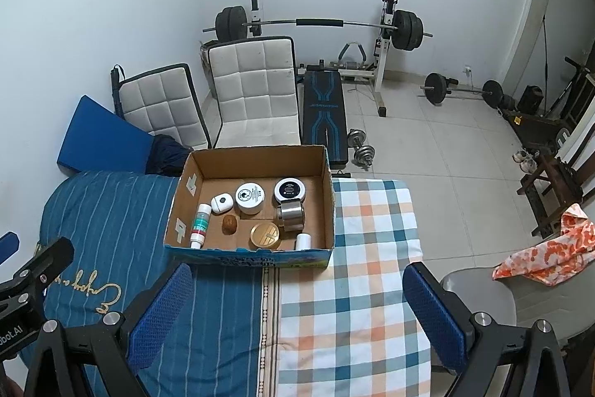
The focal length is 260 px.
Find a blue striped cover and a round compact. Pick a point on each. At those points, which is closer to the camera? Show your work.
Blue striped cover: at (200, 381), depth ≈ 37.6 cm
Round compact: at (290, 188), depth ≈ 59.3 cm
Depths: 37.6 < 59.3
Closer to the camera: blue striped cover
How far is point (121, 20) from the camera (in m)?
0.782
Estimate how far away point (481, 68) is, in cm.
184.5
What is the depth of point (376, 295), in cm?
47.5
